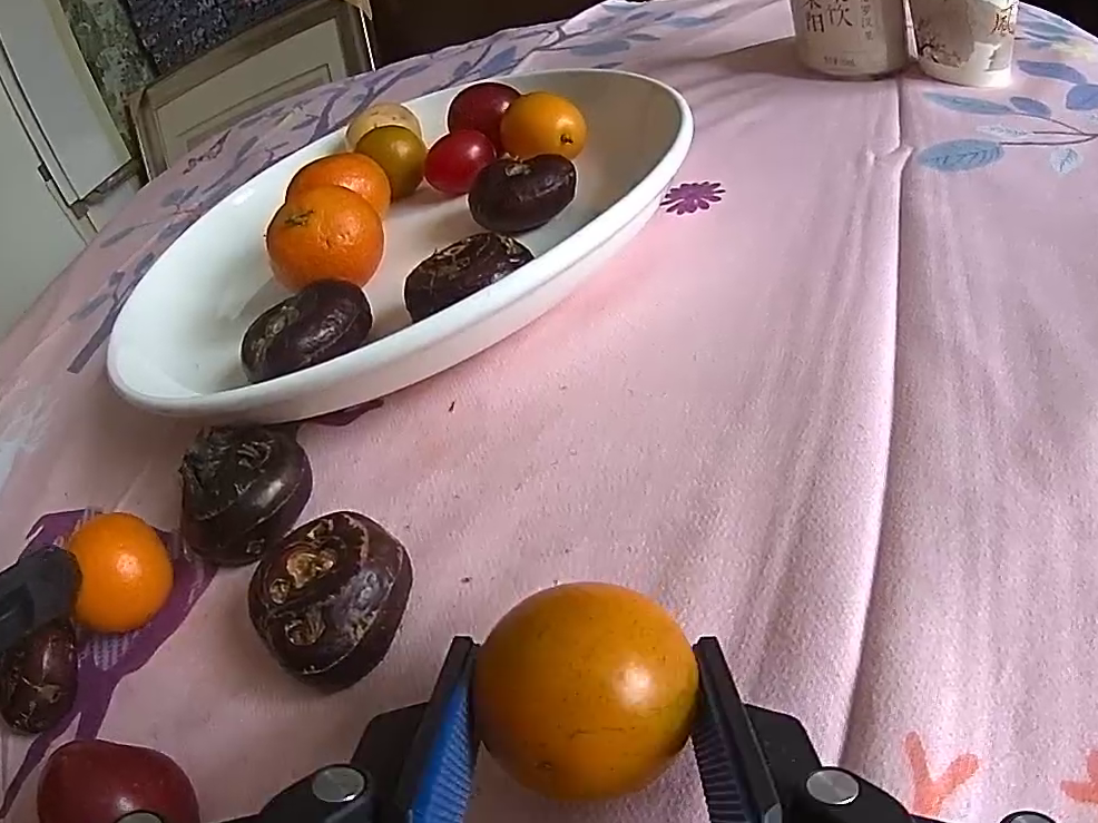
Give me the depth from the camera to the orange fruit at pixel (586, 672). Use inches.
about 3.9 inches
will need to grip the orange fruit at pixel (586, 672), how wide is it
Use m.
about 0.035 metres
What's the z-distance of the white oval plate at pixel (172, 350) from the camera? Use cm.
about 24.8 centimetres
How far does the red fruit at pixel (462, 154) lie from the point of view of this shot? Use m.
about 0.271 metres
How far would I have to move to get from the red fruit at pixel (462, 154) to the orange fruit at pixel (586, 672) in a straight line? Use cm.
about 25.0 centimetres
